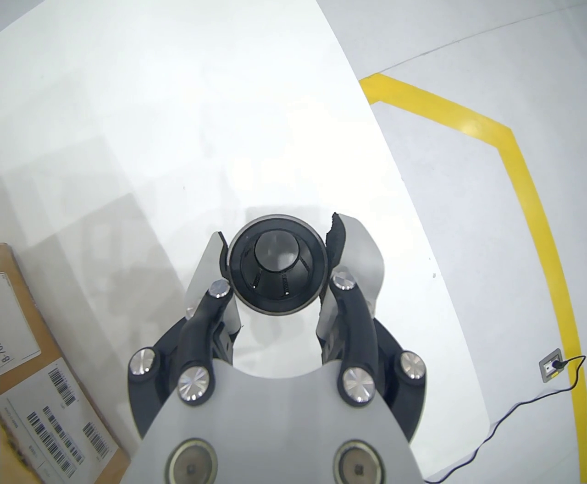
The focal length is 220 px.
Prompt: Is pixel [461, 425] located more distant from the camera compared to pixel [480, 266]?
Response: Nope

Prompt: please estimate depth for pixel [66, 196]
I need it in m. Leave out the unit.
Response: 0.174

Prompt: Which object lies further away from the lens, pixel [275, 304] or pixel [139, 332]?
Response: pixel [139, 332]

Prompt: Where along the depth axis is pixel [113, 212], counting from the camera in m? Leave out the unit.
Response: 0.177

